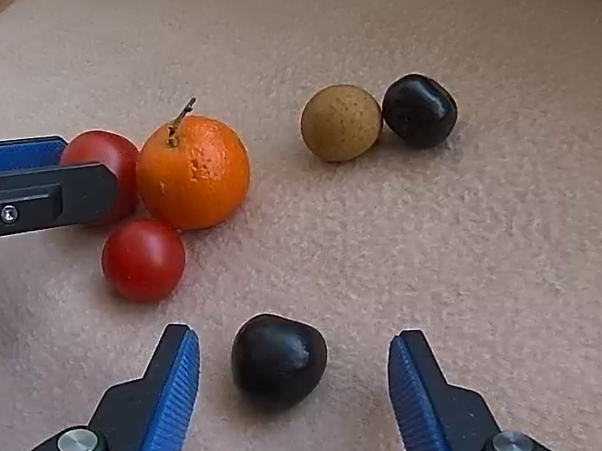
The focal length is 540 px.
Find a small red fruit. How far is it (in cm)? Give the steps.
Position in the image: (143, 256)
Opposite edges: (105, 241), (180, 278)
Apparent span = √((180 − 105)² + (278 − 241)²) = 84 px
Actual span ≈ 2.5 cm
Depth = focal length × actual span / apparent span = 540 × 2.5 / 84 = 16.1 cm
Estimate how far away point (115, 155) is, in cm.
17.4
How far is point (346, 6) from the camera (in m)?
0.233
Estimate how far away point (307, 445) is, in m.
0.123
